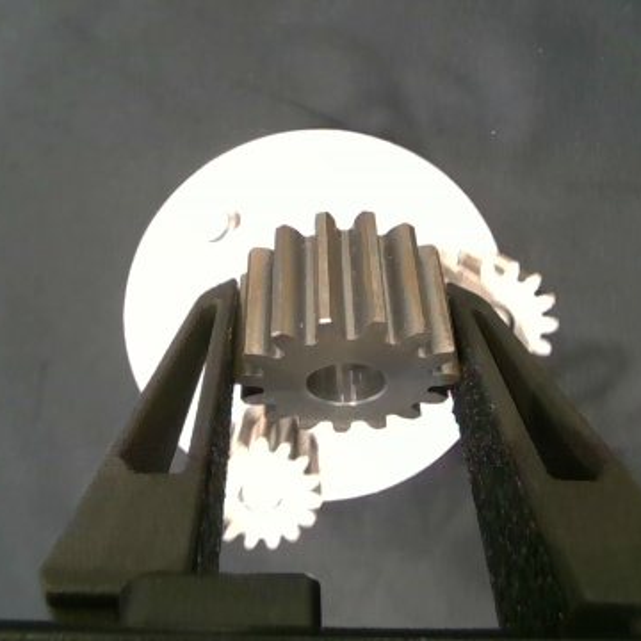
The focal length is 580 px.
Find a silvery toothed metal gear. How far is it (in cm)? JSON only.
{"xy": [348, 358], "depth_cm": 10.6}
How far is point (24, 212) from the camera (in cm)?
20.6
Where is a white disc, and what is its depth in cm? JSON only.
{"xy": [296, 175], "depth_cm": 19.3}
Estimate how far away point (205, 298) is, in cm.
11.3
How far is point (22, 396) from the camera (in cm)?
22.4
